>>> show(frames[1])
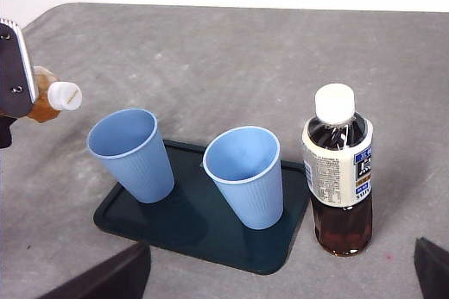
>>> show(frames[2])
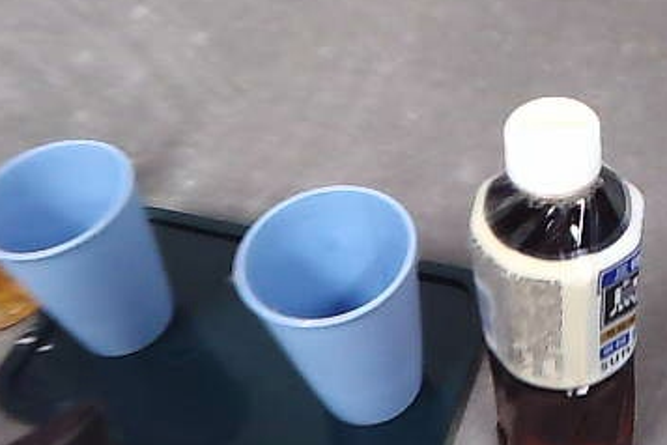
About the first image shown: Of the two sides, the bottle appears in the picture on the right.
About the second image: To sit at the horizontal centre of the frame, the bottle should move left.
